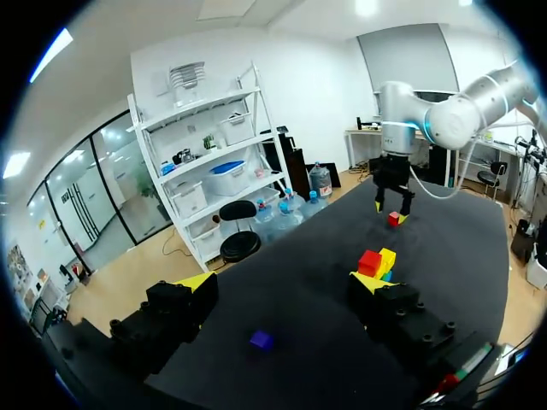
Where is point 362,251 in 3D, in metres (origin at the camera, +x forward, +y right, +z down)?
(0.418, 0.207, 0.110)

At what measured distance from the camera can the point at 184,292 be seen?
0.067m

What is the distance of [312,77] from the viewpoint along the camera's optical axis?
6.611 feet

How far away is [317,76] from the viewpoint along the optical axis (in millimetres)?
2039

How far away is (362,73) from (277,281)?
3.534m

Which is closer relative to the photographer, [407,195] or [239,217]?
[407,195]

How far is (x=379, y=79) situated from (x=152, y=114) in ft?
11.274

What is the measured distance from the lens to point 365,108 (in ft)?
8.532

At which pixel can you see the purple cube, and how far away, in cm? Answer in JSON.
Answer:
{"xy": [261, 340], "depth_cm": 25.4}

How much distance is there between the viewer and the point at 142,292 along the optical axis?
1405 mm

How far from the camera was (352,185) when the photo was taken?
2330 mm

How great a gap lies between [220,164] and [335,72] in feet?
7.392

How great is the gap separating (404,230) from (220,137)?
1485 millimetres

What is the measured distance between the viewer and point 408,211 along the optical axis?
1.327 ft

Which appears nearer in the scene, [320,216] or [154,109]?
[320,216]

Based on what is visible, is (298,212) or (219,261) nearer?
(298,212)

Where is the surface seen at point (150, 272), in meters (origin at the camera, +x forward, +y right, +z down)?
(1.717, -1.643, 0.796)

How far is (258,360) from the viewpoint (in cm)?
23.8
